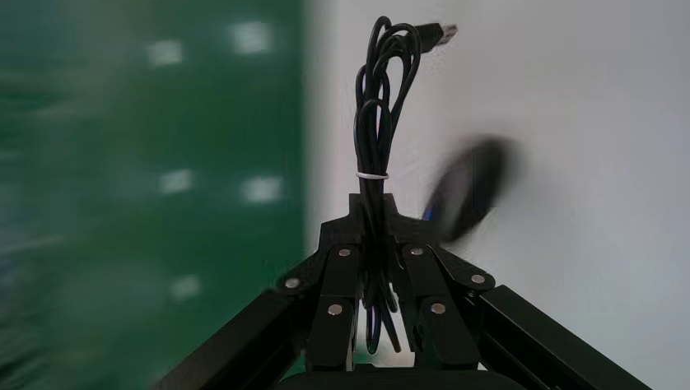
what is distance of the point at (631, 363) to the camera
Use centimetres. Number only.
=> 26.6
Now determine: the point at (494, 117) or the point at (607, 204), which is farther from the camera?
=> point at (494, 117)
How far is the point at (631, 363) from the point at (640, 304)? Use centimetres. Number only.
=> 4.7
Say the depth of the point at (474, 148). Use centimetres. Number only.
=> 32.3
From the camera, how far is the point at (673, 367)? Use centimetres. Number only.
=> 25.2
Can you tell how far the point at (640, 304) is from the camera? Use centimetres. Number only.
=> 25.9
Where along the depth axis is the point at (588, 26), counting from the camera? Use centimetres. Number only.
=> 26.1
